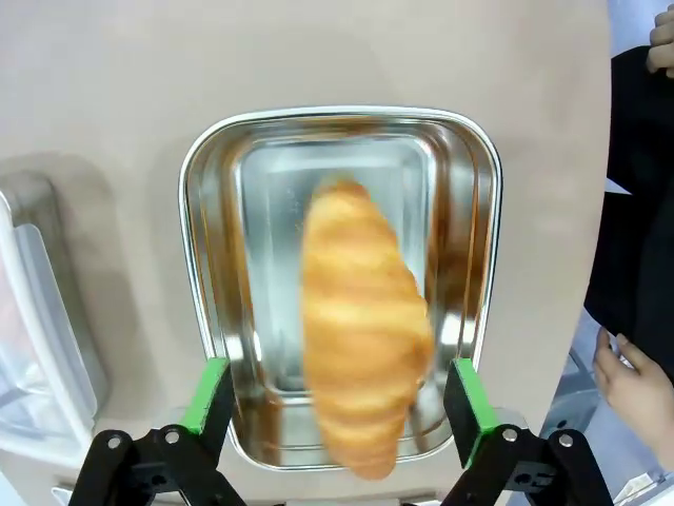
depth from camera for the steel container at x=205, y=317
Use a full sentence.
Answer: In camera coordinates, the steel container at x=205, y=317 has a depth of 154 millimetres.
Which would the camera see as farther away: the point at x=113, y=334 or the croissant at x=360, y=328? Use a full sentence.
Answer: In terms of distance to the camera, between the point at x=113, y=334 and the croissant at x=360, y=328 the larger belongs to the point at x=113, y=334.
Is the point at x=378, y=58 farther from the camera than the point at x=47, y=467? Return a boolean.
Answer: false
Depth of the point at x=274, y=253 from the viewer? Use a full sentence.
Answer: From where the picture was taken, the point at x=274, y=253 is about 202 millimetres away.
